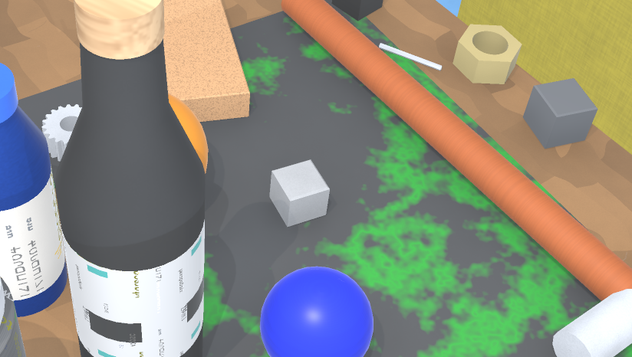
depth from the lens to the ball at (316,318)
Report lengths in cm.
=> In this image, the depth of the ball at (316,318) is roughly 46.3 cm.
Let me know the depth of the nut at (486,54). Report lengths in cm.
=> Looking through the camera, the nut at (486,54) is about 66.1 cm away.
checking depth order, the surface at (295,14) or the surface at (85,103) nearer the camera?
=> Of the surface at (295,14) and the surface at (85,103), the lower depth value goes to the surface at (85,103).
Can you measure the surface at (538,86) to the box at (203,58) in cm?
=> The box at (203,58) lies at a distance from the surface at (538,86) of about 21.5 cm.
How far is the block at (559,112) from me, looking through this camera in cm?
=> From the viewpoint of this photo, the block at (559,112) is 61.2 cm away.
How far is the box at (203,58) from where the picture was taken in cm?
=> The box at (203,58) appears at a camera distance of 62.8 cm.
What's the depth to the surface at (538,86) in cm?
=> The distance from the camera to the surface at (538,86) is 62.8 cm.
